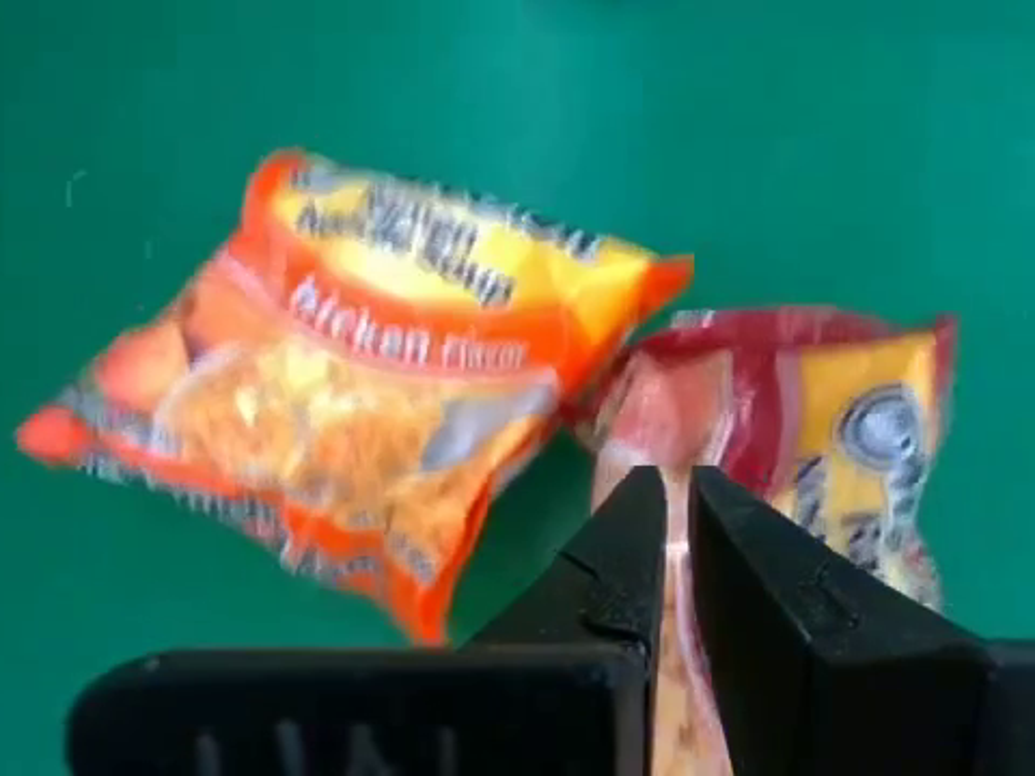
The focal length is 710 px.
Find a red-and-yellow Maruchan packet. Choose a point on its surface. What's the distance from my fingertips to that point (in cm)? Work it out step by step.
Where the fingertips would meet: pixel (693, 509), depth ≈ 10.9 cm
Red-and-yellow Maruchan packet: pixel (330, 399), depth ≈ 16.9 cm
Forward = object depth - fingertip depth = 16.9 - 10.9 = 6.0 cm
Right of the fingertips ≈ -8.1 cm
Down from the fingertips ≈ -1.6 cm
Straight-line distance = sqrt(forward^2 + right^2 + down^2) = sqrt(6.0^2 + (-8.1)^2 + (-1.6)^2) = 10.2 cm
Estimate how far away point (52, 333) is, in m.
0.22
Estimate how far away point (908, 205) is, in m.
0.24
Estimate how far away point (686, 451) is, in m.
0.16
